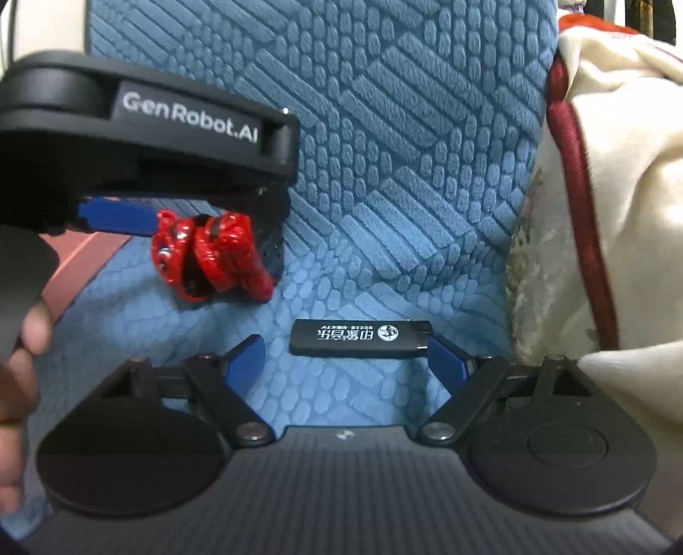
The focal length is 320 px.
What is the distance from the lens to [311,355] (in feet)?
0.57

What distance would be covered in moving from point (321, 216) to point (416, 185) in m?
0.07

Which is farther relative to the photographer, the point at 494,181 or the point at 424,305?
the point at 424,305

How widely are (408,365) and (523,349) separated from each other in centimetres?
7.0

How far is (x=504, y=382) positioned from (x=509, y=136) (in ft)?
0.49

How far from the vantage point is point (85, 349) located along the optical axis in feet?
0.55

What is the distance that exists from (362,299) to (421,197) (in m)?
0.08

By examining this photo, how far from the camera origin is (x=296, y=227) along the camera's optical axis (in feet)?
0.76

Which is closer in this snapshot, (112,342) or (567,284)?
(567,284)

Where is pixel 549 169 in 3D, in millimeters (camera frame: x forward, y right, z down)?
(152, 119, -56)

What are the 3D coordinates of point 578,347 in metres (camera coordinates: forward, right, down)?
(0.118, 0.111, 0.039)

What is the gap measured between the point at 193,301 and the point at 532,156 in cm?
23.8

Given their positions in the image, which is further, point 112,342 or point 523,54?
point 112,342

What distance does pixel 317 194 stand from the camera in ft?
0.73

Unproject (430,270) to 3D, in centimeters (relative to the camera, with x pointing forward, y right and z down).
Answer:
(21.2, 5.7, 0.3)

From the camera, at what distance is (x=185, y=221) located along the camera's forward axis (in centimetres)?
18.4

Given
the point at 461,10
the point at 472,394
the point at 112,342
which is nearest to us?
the point at 472,394

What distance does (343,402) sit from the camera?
0.16m

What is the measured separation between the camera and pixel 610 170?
87mm

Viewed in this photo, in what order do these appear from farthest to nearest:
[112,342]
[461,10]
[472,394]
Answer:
[112,342]
[461,10]
[472,394]

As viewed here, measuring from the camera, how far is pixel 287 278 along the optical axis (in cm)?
21.9

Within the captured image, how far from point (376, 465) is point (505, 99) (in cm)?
18.9

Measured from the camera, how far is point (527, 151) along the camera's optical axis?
16.4 cm
